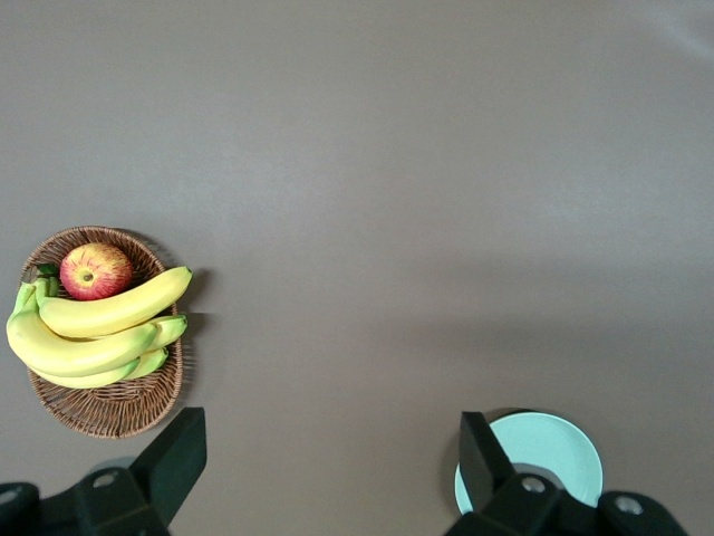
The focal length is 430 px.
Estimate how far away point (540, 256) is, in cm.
56.8
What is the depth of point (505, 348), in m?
0.582
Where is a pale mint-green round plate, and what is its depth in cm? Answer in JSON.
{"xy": [537, 440], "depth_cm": 59.0}
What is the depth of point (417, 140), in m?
0.552
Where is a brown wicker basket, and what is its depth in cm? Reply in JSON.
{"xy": [119, 410], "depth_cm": 58.6}
